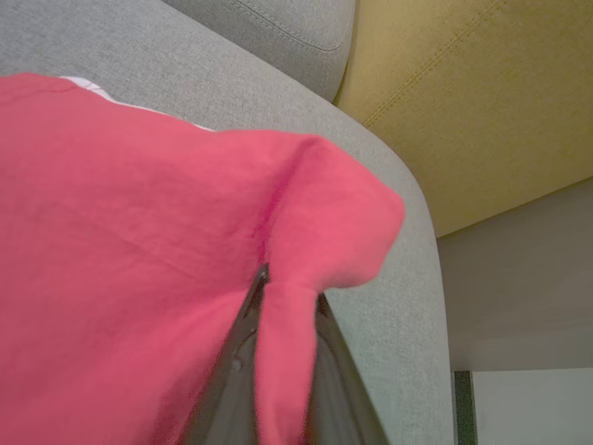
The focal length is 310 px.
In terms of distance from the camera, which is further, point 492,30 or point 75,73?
point 492,30

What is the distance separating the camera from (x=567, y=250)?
41.7 centimetres

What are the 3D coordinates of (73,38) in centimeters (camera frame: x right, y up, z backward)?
(-12.6, 10.5, -17.0)

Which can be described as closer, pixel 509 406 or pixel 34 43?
pixel 34 43

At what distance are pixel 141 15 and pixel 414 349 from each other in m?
0.30

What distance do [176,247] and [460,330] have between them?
513 millimetres

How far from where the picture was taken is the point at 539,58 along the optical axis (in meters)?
0.29

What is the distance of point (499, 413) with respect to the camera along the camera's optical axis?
2.039 feet

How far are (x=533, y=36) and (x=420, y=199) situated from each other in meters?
0.17

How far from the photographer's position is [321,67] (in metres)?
0.40

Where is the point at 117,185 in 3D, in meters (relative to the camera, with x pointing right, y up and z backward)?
(-0.081, 0.017, -0.135)

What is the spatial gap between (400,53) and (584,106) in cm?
19.6

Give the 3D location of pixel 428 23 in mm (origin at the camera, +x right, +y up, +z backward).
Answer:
(138, 208, -337)

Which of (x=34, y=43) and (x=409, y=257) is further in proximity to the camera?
(x=409, y=257)

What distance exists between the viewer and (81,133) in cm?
13.5

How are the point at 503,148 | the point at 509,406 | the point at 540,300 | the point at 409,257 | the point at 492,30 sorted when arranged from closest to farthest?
1. the point at 409,257
2. the point at 492,30
3. the point at 503,148
4. the point at 540,300
5. the point at 509,406

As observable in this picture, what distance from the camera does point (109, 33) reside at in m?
0.19

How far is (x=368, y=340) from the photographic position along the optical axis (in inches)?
7.50

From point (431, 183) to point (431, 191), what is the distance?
1.4 centimetres

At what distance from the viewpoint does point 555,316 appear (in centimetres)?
40.2

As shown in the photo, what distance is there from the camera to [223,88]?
0.733ft

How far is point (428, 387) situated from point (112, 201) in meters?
0.23

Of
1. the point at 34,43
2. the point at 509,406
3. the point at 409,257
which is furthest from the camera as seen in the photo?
the point at 509,406
